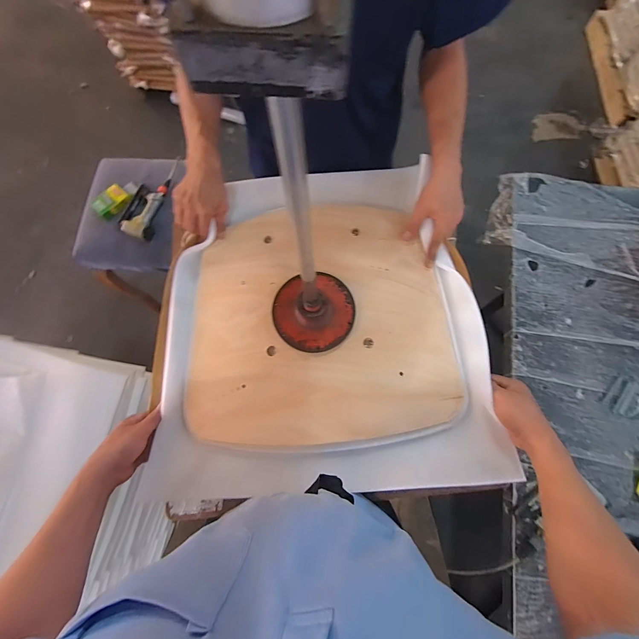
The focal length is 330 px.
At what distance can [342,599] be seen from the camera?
227 mm

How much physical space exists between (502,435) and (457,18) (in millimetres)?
664

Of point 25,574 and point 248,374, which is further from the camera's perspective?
point 248,374

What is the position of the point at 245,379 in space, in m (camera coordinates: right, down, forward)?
(-0.128, 0.104, 0.573)

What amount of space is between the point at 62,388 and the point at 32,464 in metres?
0.188

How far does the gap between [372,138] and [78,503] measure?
0.759 m

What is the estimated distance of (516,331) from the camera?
3.197ft

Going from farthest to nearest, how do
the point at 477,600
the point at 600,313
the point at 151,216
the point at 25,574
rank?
the point at 477,600 > the point at 151,216 > the point at 600,313 > the point at 25,574

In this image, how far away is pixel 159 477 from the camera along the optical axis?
542 mm

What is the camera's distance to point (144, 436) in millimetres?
545

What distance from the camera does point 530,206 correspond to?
107.6 centimetres

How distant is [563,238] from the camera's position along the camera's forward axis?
104.6 cm

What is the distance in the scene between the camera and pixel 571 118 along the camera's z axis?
203.9cm

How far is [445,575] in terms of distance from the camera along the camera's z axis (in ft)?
3.841

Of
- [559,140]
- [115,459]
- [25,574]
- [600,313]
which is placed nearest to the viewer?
[25,574]

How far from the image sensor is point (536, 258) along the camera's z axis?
3.395 ft

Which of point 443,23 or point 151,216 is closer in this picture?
point 443,23

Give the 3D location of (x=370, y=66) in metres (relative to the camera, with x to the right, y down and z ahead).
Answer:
(0.080, -0.399, 0.524)

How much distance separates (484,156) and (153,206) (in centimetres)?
189.0

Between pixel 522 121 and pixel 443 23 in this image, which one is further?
pixel 522 121

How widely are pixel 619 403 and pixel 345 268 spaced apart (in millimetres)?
880

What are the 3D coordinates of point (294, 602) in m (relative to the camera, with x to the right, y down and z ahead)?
(-0.017, 0.193, 0.228)

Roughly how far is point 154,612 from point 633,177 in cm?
242.1
